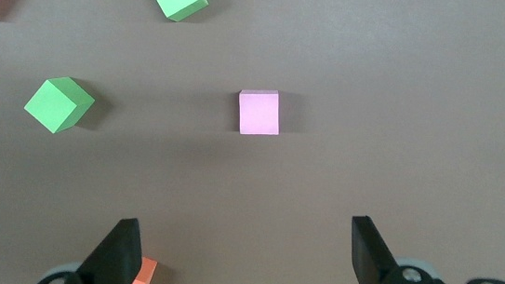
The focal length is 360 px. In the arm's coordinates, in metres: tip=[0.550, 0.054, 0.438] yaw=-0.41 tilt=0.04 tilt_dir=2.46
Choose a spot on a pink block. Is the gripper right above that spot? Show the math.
Pink block: at (259, 105)
Where the gripper would land: (272, 103)
Gap right in the picture ≈ -0.018 m
Gap up in the picture ≈ -0.004 m
Picture right, in the arm's axes = (cos(yaw), sin(yaw)) = (cos(-0.41), sin(-0.41)) = (0.917, -0.399)
Picture up, in the arm's axes = (-sin(yaw), cos(yaw)) = (0.399, 0.917)
Move = gap right × picture right + gap up × picture up = -0.018 × (0.917, -0.399) + (-0.004) × (0.399, 0.917) = (-0.018, 0.004) m
Target = tip + move = (0.550, 0.054) + (-0.018, 0.004) = (0.532, 0.058) m
Length of the move = √((-0.018)² + 0.004²) = 0.018 m
Lined up (within 0.02 m)? 0.018 < 0.02, so yes
